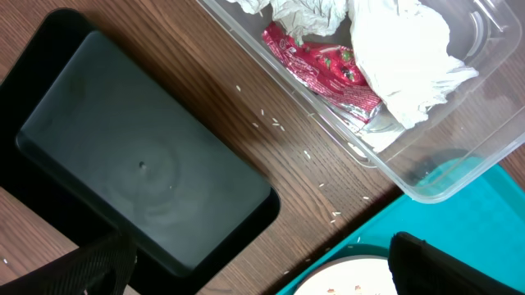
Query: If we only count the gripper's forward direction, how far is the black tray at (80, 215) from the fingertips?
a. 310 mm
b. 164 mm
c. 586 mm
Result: b
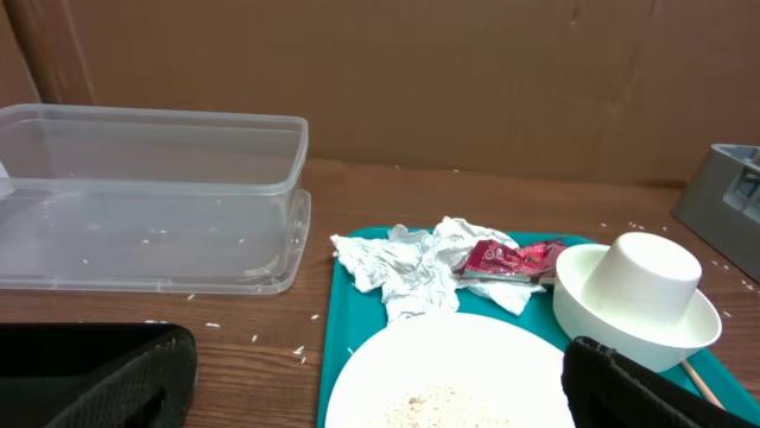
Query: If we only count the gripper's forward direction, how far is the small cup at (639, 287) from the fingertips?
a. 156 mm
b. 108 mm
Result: a
